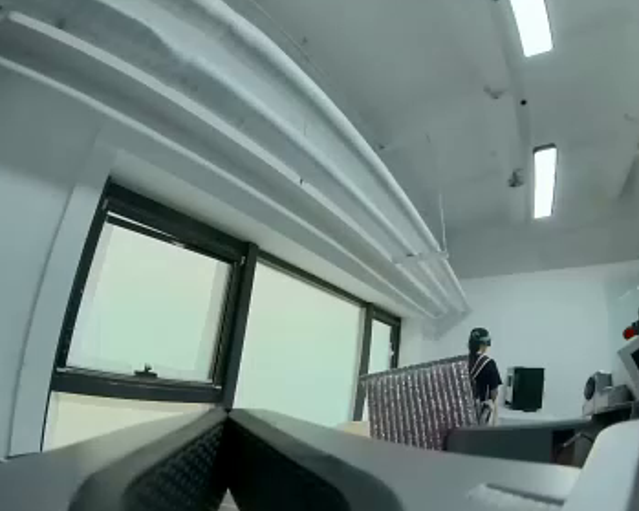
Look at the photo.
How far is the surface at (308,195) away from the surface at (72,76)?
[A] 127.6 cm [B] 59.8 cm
A
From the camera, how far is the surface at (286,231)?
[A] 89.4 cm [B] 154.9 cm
B
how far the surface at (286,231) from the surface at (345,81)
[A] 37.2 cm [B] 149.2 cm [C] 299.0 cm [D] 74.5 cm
B
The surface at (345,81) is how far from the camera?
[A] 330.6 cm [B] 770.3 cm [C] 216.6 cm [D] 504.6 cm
C
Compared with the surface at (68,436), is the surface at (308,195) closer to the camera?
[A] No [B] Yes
A
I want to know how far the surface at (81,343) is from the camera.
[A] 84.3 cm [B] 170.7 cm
A
